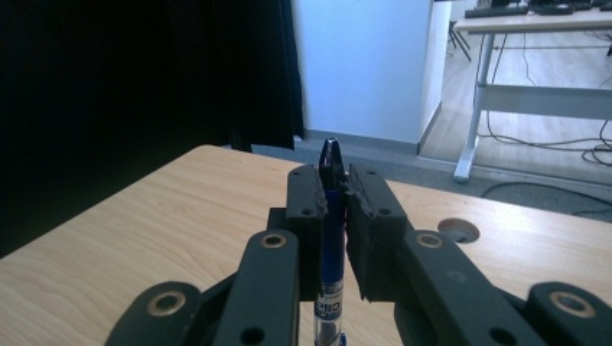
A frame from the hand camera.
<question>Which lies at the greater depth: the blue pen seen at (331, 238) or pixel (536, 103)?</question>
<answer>Pixel (536, 103), by depth.</answer>
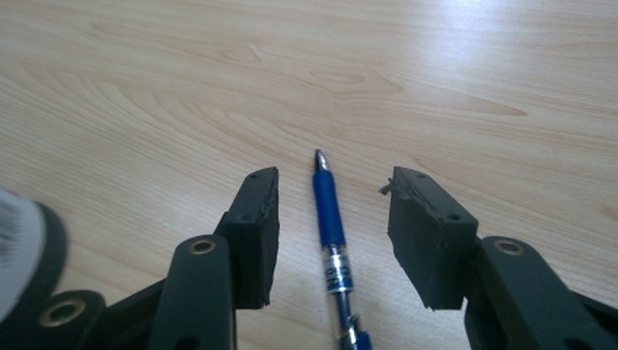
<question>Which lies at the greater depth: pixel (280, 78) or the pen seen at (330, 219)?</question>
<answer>Pixel (280, 78), by depth.</answer>
